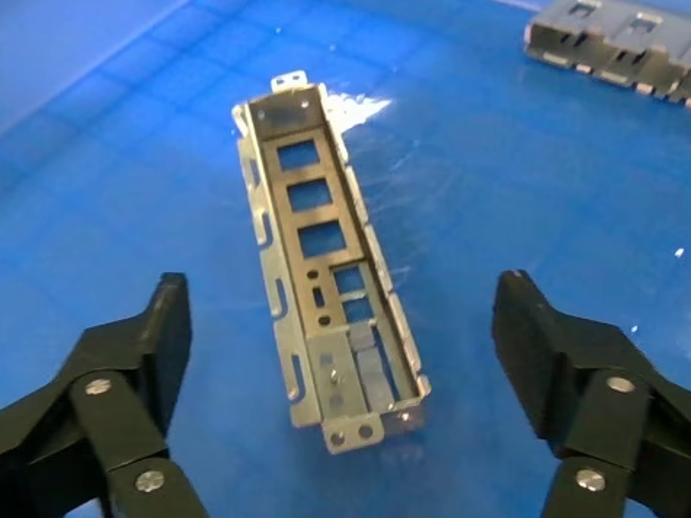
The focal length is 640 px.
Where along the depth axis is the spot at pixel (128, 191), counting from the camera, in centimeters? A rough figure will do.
Somewhere near 24 centimeters.
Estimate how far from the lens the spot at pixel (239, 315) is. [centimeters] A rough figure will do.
About 20 centimeters from the camera.
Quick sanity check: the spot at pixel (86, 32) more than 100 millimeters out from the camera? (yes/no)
Yes
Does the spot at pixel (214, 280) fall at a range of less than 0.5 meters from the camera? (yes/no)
Yes
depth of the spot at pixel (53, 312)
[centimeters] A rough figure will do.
Depth: 21 centimeters.
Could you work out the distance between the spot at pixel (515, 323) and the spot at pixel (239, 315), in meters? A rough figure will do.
Close to 0.09 meters.
